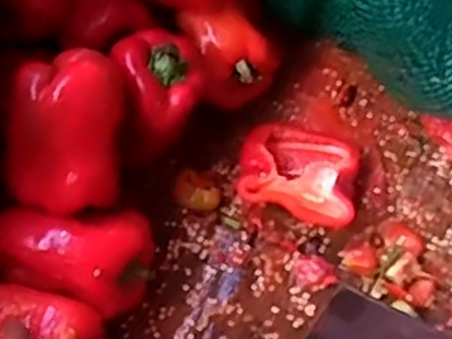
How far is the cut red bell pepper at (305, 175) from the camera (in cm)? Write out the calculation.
Opposite edges: (239, 157), (353, 193)
True size ≈ 9.4 cm
Size in the image = √((353 − 239)² + (193 − 157)²) = 120 px
Focal length ≈ 760 px
Depth = focal length × true size / size in the image = 760 × 9.4 / 120 = 59.5 cm
